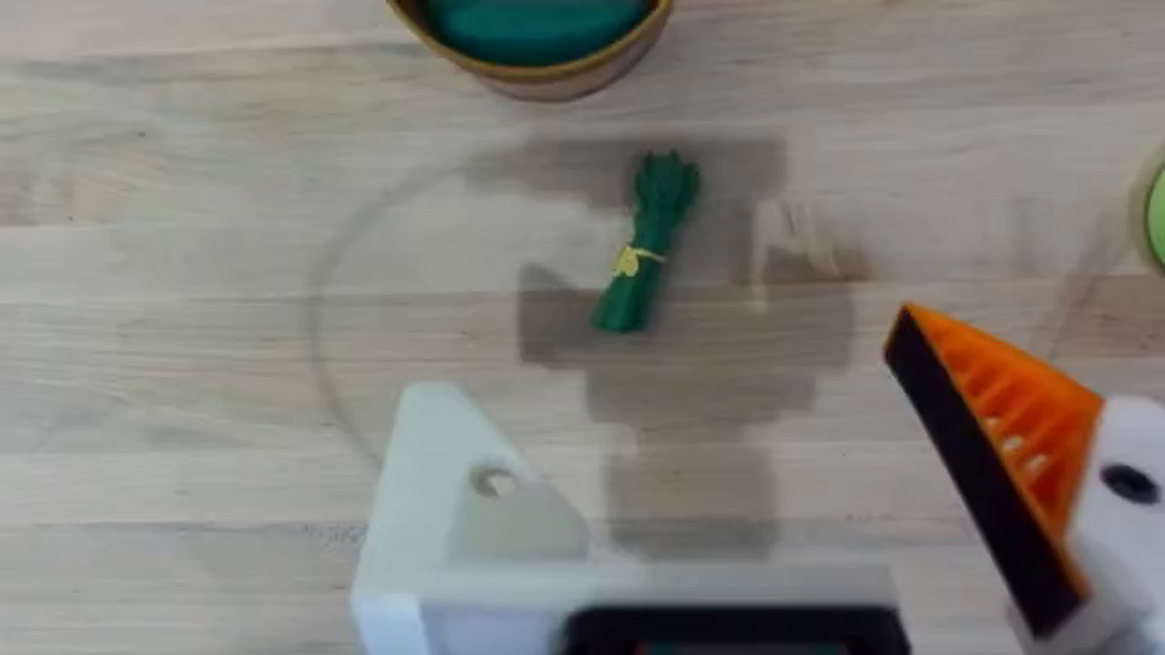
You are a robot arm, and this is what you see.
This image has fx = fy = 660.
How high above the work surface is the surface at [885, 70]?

0.0 cm

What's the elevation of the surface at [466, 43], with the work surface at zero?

7.1 cm

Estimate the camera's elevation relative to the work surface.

38.9 cm

